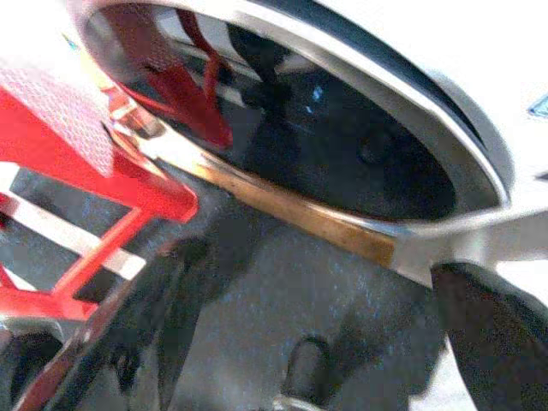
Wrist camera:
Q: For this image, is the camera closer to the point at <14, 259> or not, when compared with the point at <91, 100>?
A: No
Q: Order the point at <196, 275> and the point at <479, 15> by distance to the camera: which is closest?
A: Going with the point at <196, 275>.
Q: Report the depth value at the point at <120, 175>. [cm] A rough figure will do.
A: That's 44 cm.
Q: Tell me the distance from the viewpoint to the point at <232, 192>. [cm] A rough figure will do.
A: Depth: 71 cm.
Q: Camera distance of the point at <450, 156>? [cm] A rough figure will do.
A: Estimated at 22 cm.
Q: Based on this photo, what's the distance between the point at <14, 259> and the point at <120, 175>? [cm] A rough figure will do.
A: Approximately 43 cm.
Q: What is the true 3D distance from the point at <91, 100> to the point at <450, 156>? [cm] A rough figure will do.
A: Straight line: 33 cm.
